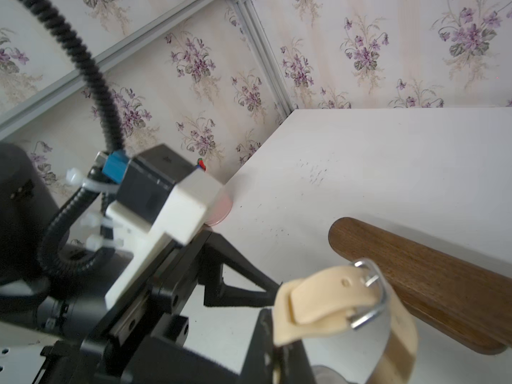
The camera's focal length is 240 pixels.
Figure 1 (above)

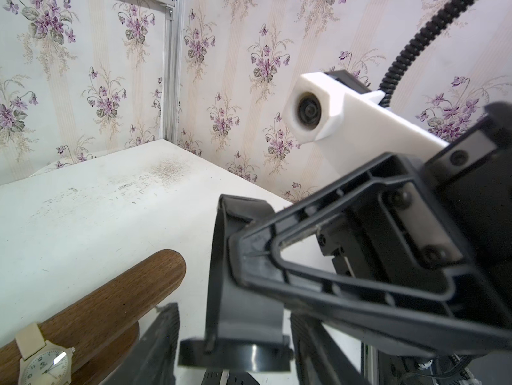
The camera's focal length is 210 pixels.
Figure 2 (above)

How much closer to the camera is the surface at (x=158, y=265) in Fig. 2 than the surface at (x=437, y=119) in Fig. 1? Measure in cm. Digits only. 21.2
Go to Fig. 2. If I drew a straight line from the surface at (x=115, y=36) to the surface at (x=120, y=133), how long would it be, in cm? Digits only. 24.6
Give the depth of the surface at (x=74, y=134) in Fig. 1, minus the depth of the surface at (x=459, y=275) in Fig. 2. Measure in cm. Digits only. 48.9
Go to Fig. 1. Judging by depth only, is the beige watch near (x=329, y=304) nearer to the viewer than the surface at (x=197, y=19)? Yes.
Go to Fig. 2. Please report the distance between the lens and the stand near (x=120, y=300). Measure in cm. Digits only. 21.9
